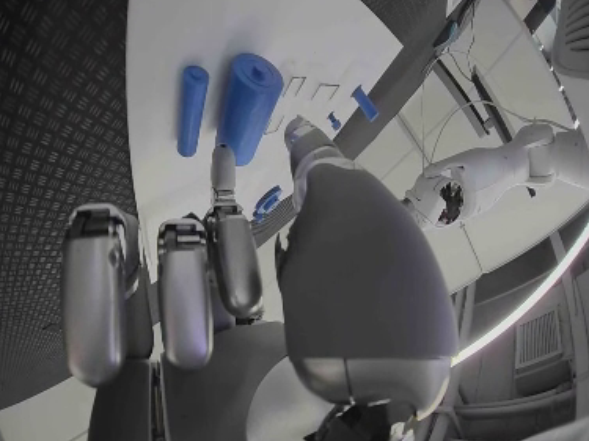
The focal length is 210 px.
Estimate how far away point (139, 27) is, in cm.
6.9
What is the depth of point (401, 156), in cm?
126.6
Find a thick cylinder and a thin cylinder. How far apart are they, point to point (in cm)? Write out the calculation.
Thick cylinder: pixel (248, 104), depth ~ 11.6 cm
Thin cylinder: pixel (192, 107), depth ~ 10.6 cm
Offset across the image ~ 3.0 cm
Depth offset = 11.6 - 10.6 = 1.0 cm
Total distance = sqrt(offset across the image**2 + depth offset**2) = sqrt(3.0**2 + 1.0**2) = 3.2 cm
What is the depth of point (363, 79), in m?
0.275
